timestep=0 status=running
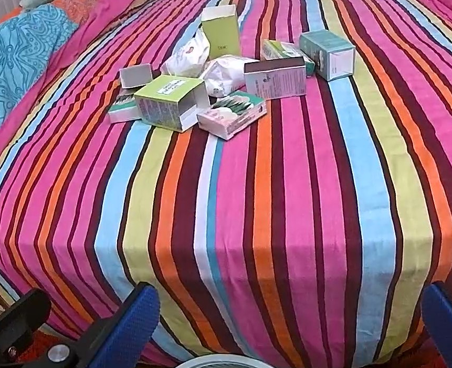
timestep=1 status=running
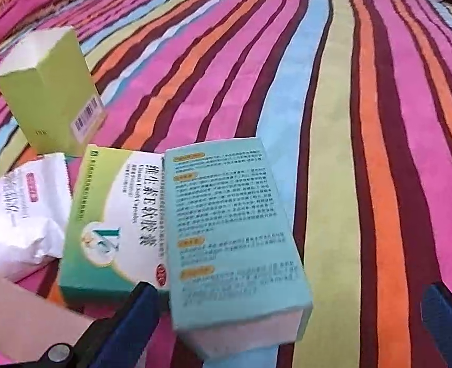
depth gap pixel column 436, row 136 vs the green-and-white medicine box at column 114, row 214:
2.8 inches
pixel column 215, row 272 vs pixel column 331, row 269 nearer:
pixel column 215, row 272
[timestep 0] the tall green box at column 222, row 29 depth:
18.9 inches
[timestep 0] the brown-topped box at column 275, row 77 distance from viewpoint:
15.1 inches
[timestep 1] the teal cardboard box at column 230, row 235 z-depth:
4.5 inches
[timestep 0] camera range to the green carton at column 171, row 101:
14.6 inches
